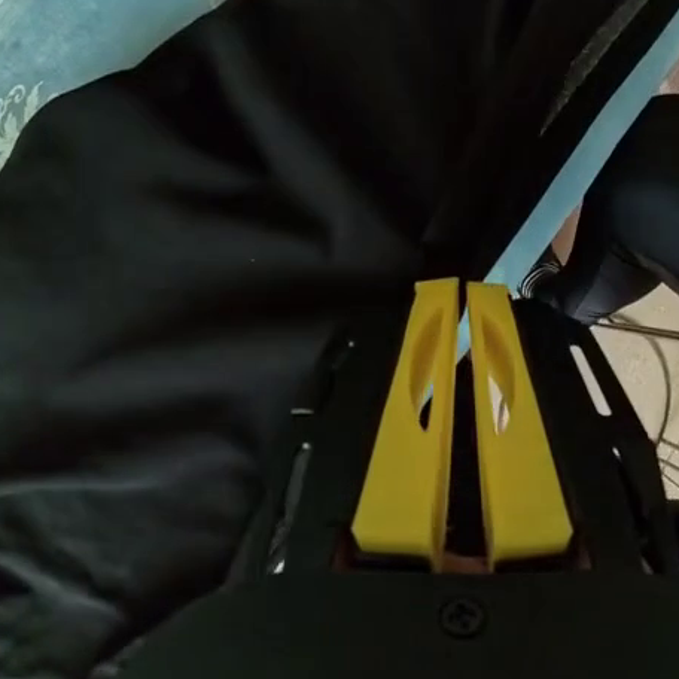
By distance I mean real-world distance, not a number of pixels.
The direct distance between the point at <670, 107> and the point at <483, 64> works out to fifteen centimetres.
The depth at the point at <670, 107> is eighteen centimetres.
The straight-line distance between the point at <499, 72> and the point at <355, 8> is eight centimetres.
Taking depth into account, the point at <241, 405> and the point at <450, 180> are thirteen centimetres apart.
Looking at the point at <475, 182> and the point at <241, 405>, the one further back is the point at <241, 405>.
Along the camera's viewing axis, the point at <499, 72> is sixteen centimetres out.
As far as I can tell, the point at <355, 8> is seventeen centimetres from the camera.
